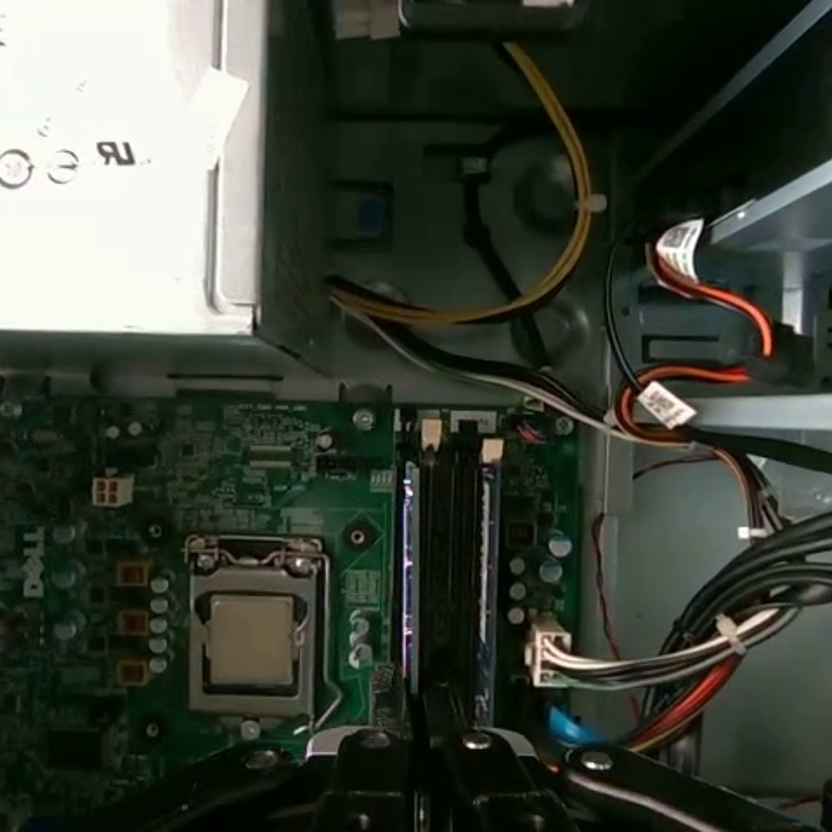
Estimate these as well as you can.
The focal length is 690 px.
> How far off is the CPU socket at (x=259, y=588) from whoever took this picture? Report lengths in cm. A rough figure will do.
25cm.
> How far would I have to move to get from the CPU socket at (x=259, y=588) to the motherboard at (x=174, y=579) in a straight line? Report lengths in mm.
32mm.
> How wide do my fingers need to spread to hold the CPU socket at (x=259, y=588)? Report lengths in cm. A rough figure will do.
5cm.
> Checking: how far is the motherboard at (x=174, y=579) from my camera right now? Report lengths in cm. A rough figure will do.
25cm.
